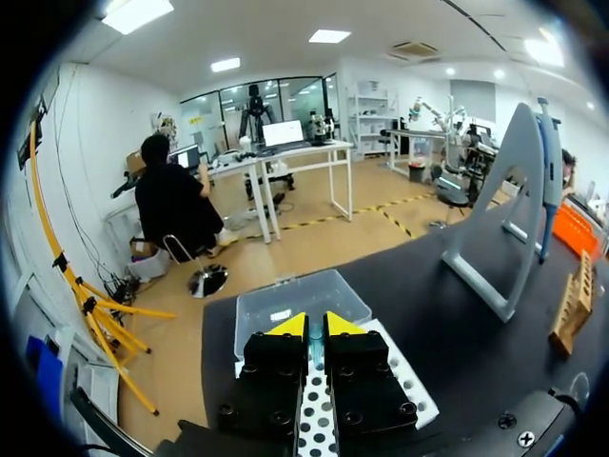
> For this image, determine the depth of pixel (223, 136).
Its depth is about 4.49 metres.
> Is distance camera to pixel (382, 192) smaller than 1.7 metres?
no
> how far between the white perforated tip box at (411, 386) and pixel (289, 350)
0.11 metres or so.
